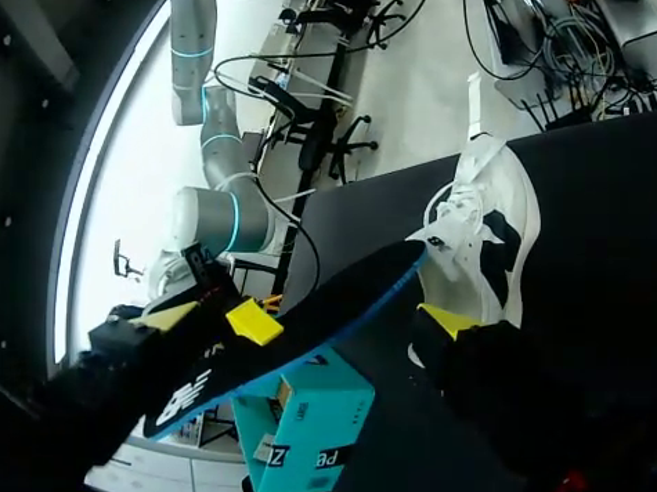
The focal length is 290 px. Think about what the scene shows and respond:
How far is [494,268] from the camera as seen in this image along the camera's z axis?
254mm

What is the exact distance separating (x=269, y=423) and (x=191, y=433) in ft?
10.13

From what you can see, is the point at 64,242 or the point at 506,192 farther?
the point at 64,242

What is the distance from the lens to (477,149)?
0.30 m

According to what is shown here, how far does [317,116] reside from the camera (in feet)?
7.35

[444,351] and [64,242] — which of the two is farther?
[64,242]

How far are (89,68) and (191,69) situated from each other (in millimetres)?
3148

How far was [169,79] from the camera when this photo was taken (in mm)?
2546

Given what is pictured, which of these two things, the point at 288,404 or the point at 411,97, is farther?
the point at 411,97

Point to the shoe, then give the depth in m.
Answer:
(484,230), 0.267 m

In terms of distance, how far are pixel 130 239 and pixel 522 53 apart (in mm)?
3494

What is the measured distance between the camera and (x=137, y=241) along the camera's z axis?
2.67 meters

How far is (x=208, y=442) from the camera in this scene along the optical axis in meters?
2.76

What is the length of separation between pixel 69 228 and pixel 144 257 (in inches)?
36.29

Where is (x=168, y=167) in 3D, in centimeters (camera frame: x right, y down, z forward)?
(-171.9, -80.4, 270.9)

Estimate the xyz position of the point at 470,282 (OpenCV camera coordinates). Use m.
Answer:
(0.132, 0.037, 0.248)

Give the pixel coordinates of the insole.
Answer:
(311, 330)

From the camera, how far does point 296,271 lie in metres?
0.96

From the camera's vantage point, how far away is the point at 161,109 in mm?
2575
